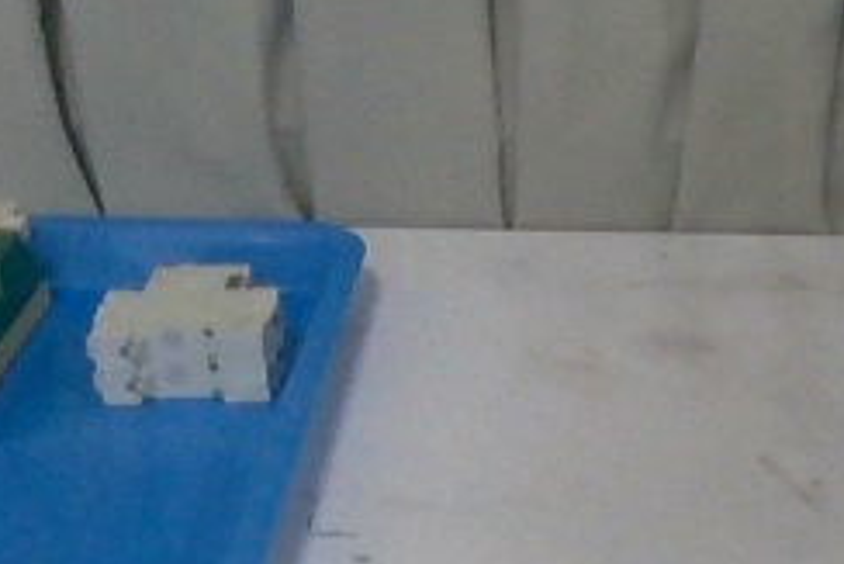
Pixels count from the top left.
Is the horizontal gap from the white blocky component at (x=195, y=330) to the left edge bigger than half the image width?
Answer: no
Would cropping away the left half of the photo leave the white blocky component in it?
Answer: no
